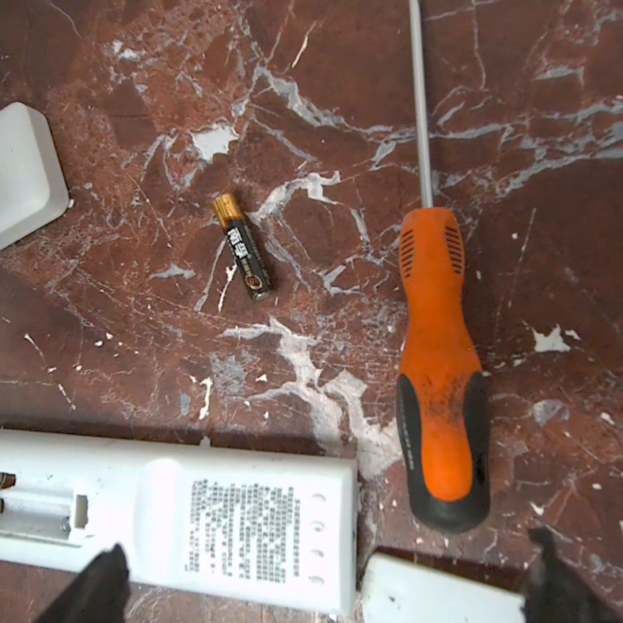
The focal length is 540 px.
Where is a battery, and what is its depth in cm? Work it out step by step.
Pixel: (235, 224)
Edge pixels: (222, 194), (263, 296)
Size in pixels = √((263 - 222)² + (296 - 194)²) = 110 px
True size ≈ 4.4 cm
Depth = focal length · true size / size in pixels = 540 · 4.4 / 110 = 21.6 cm
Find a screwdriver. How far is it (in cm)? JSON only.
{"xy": [441, 385], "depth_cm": 17.2}
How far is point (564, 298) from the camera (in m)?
0.192
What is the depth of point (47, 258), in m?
0.255
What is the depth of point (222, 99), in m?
0.238
